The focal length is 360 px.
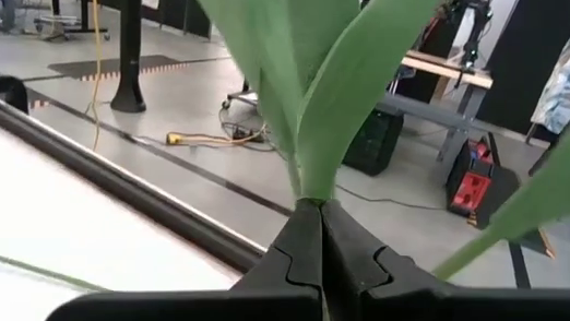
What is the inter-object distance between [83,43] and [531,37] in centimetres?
557.6

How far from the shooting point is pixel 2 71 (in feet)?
9.32

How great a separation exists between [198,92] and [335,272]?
143.08 inches

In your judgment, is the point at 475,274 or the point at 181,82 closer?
the point at 475,274

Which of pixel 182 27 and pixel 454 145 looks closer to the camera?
pixel 454 145

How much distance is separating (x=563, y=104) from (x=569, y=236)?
2.94 metres

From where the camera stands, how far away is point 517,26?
4.52 meters

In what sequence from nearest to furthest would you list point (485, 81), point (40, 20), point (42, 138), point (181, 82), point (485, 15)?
1. point (42, 138)
2. point (485, 81)
3. point (485, 15)
4. point (181, 82)
5. point (40, 20)

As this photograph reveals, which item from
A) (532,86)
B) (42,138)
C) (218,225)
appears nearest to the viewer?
(218,225)

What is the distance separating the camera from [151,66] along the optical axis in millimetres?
3994

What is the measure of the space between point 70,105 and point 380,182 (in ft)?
7.85

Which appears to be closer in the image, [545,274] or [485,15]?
[545,274]

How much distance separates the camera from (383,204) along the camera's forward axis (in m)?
2.30

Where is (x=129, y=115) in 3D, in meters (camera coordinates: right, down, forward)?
(-1.215, -0.354, 2.734)

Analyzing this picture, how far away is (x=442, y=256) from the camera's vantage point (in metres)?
1.93

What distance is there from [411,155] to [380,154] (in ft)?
2.34

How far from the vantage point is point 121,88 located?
2.72 metres

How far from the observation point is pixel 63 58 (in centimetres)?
348.9

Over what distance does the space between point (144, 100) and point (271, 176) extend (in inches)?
57.65

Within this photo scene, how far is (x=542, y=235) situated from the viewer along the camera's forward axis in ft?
7.82

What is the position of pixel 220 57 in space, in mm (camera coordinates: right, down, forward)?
(-923, -1463, 4976)

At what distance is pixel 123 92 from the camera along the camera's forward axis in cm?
272.9

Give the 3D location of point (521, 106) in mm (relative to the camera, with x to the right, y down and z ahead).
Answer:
(3226, -738, 4772)
